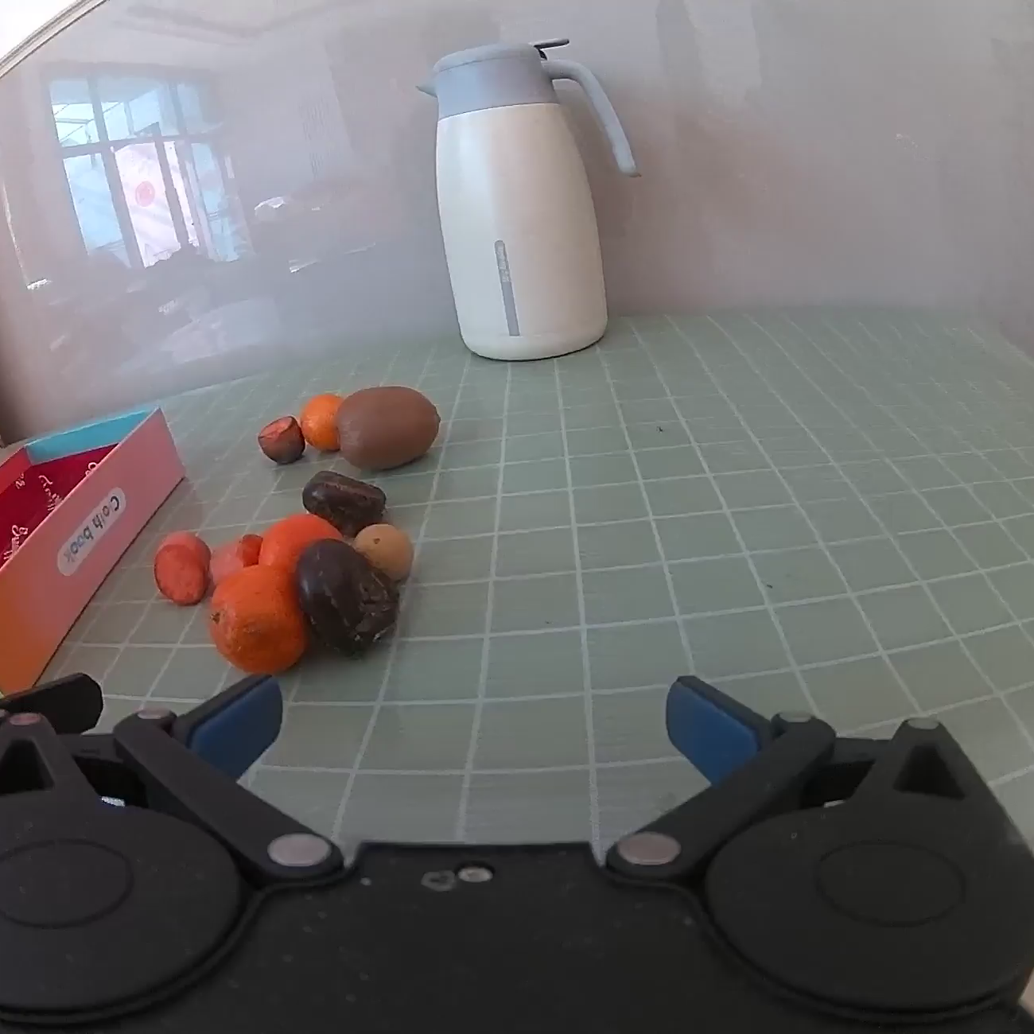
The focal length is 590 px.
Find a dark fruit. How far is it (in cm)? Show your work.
Position in the image: (346, 597)
Endpoints: (299, 560), (384, 635)
Size in pixels = √((384 - 299)² + (635 - 560)²) = 113 px
Actual size ≈ 4.3 cm
Depth = focal length × actual size / size in pixels = 590 × 4.3 / 113 = 22.5 cm
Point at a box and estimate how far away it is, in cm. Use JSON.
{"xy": [14, 557], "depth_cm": 23.7}
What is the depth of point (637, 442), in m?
0.330
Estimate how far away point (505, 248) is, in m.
0.414
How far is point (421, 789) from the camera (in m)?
0.172
